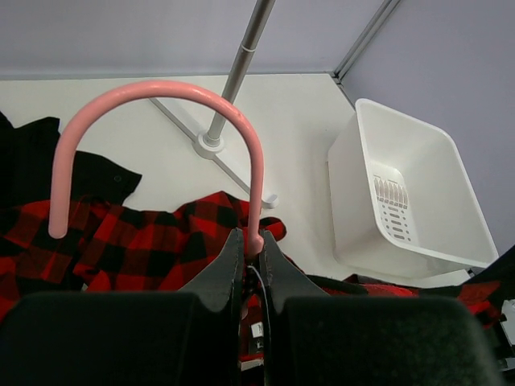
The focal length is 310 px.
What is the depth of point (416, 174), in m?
0.795
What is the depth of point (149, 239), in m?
0.481
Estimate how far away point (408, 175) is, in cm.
81.3
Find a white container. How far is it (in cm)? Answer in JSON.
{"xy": [408, 219], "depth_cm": 75.6}
